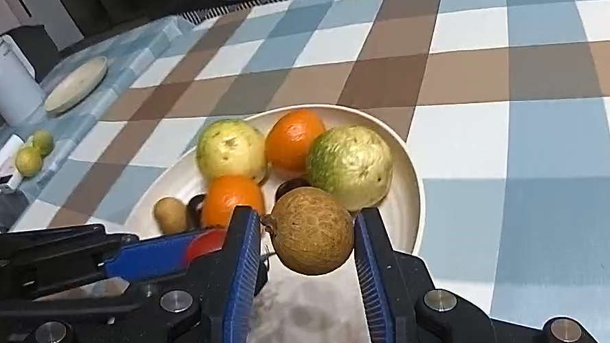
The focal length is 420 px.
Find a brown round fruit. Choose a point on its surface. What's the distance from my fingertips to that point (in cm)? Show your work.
Where the fingertips would meet: pixel (308, 235), depth ~ 12.9 cm
Brown round fruit: pixel (310, 231), depth ~ 11.8 cm
Ahead = object depth - fingertip depth = 11.8 - 12.9 = -1.1 cm
Right of the fingertips ~ 0.1 cm
Down from the fingertips ~ -0.4 cm
Total distance = sqrt(ahead**2 + right**2 + down**2) = sqrt((-1.1)**2 + 0.1**2 + (-0.4)**2) = 1.2 cm
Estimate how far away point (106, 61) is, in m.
0.93
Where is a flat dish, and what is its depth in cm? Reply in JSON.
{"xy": [76, 77], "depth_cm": 95.3}
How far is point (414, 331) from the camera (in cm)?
7.4
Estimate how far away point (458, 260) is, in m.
0.19
